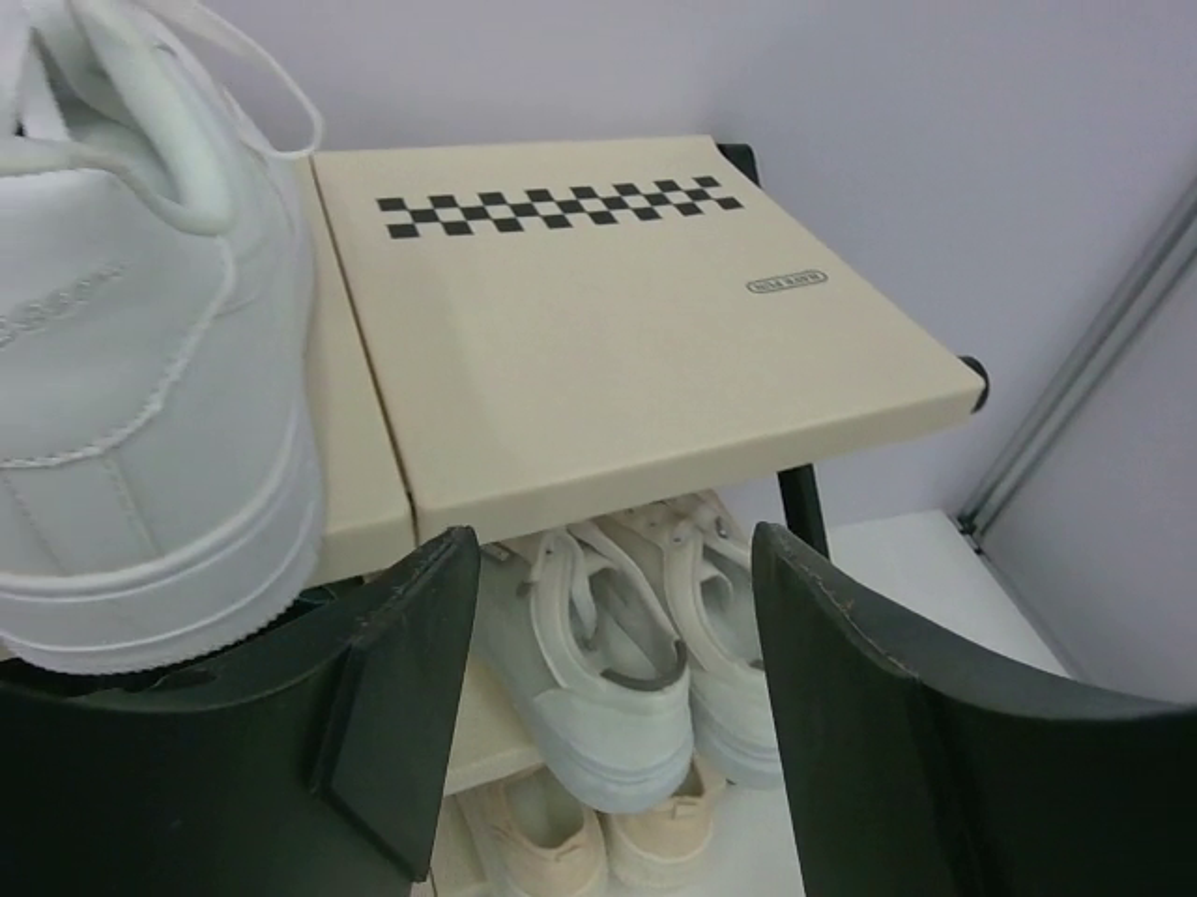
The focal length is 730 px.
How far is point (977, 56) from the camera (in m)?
0.459
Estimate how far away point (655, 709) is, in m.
0.314
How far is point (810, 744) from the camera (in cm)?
10.4
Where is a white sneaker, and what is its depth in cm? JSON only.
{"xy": [575, 634], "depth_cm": 34.5}
